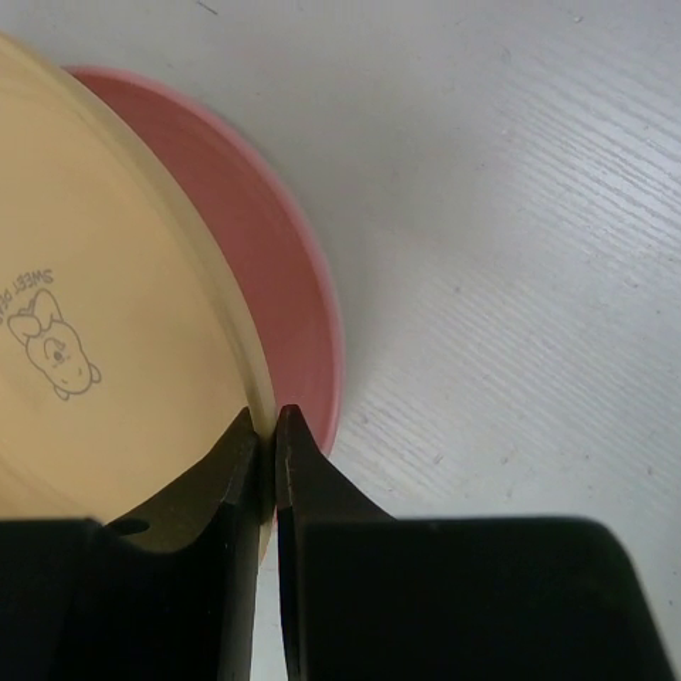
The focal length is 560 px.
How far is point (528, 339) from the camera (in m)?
0.202
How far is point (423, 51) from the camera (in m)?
0.187
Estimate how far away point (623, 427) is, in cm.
19.9
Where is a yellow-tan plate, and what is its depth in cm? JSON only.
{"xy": [34, 284], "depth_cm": 17.4}
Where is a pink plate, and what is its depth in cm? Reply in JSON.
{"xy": [290, 305], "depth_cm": 21.6}
